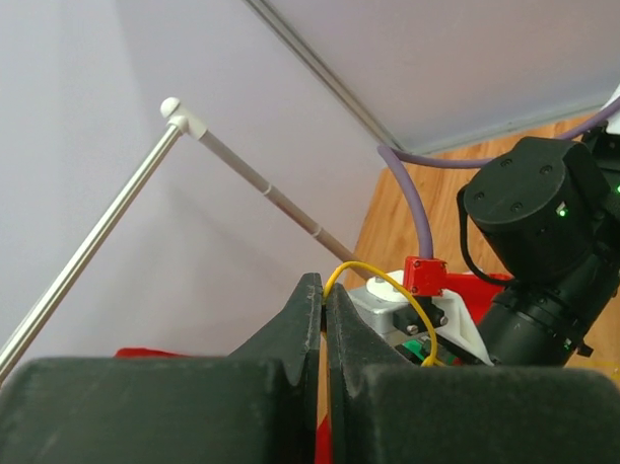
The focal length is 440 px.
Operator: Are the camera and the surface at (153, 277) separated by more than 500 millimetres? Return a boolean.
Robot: true
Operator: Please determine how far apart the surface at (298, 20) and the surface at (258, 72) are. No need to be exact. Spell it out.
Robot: one hundred forty-six millimetres
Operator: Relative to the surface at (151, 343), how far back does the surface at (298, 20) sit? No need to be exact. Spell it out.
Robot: two hundred nine millimetres
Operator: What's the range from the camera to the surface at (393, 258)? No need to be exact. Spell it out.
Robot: nine hundred forty-nine millimetres
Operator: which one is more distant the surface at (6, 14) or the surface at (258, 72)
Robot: the surface at (258, 72)
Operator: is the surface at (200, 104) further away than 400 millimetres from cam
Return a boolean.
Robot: true
